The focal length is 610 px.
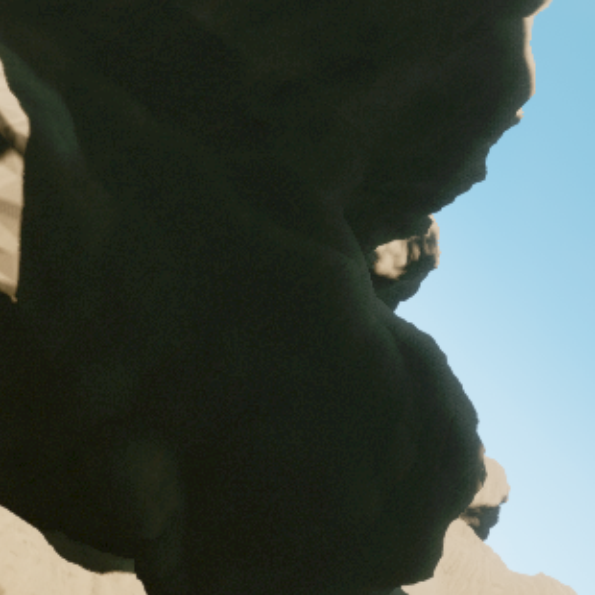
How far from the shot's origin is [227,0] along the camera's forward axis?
95.7 ft

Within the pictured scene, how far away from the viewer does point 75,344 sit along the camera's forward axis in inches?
878

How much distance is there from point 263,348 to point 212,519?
857cm

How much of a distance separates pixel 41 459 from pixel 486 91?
1302 inches

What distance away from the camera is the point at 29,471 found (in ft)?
72.1

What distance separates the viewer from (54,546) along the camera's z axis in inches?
791

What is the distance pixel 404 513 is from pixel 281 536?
24.9 feet

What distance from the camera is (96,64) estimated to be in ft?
87.2

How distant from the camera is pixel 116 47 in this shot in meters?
27.5

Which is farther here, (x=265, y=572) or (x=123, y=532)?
(x=265, y=572)

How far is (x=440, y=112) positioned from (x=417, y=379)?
16.7m

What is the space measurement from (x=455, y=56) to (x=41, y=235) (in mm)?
27294

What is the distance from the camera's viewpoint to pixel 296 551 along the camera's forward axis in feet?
89.5

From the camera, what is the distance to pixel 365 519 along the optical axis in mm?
29115

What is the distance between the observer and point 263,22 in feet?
96.5

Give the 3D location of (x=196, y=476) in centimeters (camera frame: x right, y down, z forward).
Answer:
(-441, 797, 2727)

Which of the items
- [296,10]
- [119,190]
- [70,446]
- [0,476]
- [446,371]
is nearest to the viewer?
[0,476]

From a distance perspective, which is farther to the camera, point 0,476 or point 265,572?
point 265,572

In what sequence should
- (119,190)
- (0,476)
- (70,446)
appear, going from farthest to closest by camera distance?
(119,190), (70,446), (0,476)

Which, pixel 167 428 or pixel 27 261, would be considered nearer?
pixel 27 261

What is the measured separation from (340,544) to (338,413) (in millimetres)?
6111

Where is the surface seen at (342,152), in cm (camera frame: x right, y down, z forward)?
(246, -769, 3280)

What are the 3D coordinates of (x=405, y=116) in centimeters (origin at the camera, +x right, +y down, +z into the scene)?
(663, -1096, 3718)
